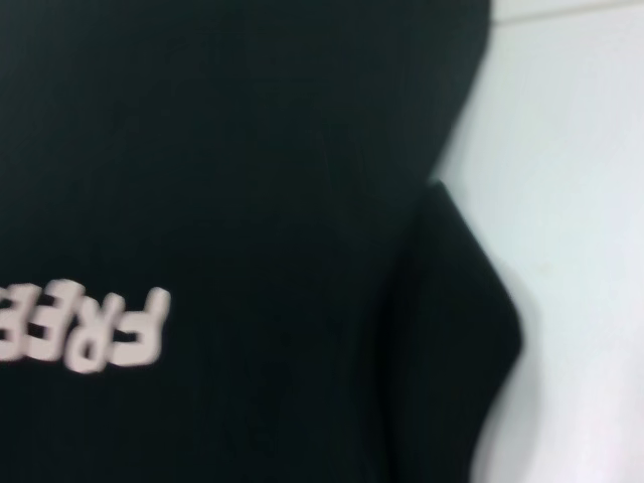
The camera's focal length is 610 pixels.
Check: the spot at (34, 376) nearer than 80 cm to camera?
Yes
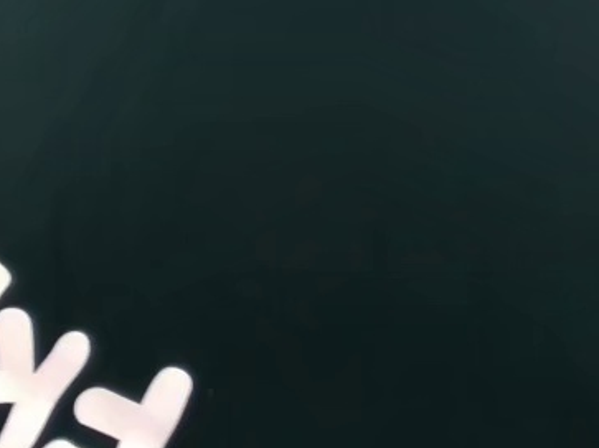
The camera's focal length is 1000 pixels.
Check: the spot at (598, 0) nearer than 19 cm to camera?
No
